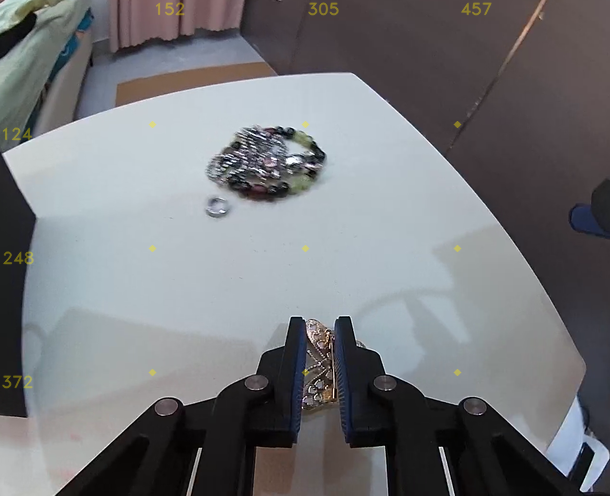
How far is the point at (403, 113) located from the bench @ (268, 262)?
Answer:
25.6 in.
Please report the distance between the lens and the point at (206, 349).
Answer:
4.5 in.
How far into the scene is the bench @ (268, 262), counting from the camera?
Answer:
5.7 in.
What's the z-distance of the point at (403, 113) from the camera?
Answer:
25.1 in.
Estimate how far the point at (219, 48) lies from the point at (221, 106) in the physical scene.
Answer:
54.3 in.
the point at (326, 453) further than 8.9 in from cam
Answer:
No.
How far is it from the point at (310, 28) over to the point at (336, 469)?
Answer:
44.1 in.
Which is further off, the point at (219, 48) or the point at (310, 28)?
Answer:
The point at (219, 48).
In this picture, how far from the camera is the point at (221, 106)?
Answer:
8.0 in.
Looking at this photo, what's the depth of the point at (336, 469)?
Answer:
3.8 in.
